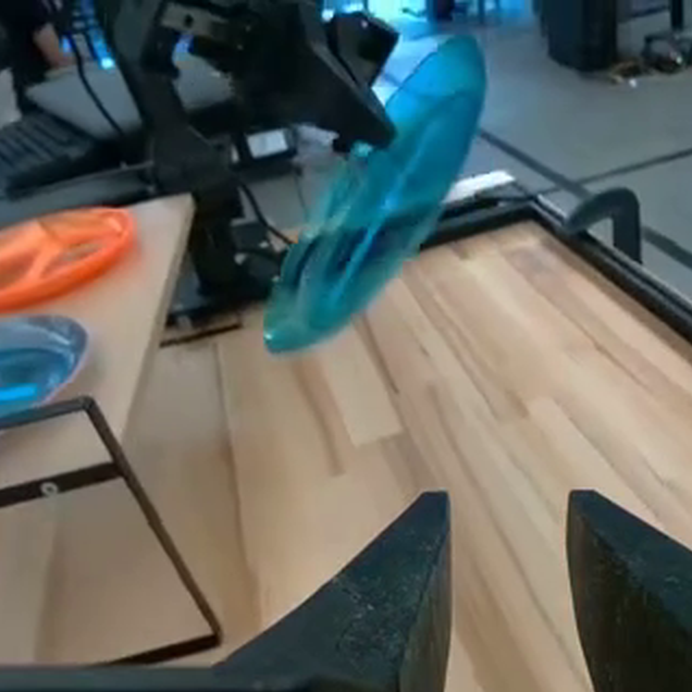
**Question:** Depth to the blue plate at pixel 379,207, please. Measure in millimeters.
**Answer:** Somewhere near 333 millimeters.

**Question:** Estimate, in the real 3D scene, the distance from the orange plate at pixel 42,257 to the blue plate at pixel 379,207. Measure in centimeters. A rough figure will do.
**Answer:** Roughly 35 centimeters in a straight line.

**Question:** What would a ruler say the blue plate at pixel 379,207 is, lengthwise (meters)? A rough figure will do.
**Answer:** Estimated 0.17 meters.

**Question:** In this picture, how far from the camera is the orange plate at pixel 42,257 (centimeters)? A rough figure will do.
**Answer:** Looks like 54 centimeters.

